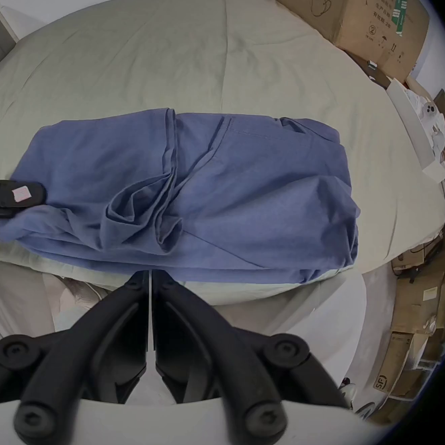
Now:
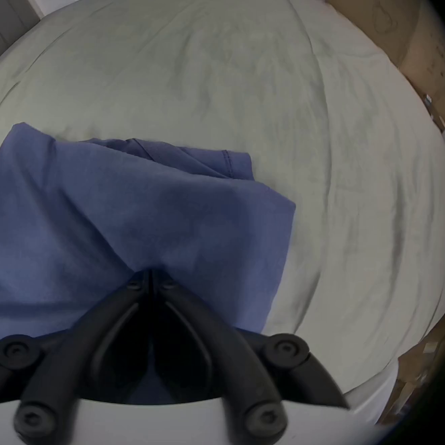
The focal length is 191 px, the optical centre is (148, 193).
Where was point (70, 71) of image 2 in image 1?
[56, 91]
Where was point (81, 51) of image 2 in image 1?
[62, 75]
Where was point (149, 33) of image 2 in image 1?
[108, 59]
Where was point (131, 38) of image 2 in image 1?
[96, 63]
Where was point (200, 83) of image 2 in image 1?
[138, 91]
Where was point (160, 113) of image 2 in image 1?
[115, 112]
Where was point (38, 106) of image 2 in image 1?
[37, 116]
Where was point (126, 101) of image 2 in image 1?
[96, 107]
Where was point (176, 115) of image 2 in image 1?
[124, 111]
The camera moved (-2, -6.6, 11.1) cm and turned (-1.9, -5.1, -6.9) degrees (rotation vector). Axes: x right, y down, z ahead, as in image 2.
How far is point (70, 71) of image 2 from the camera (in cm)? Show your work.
Same point in image 1: (56, 91)
Lens distortion: too large to triangulate
Estimated depth ~ 22.2 cm
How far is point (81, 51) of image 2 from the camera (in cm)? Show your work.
Same point in image 1: (62, 75)
Lens distortion: too large to triangulate
Estimated depth ~ 24.1 cm
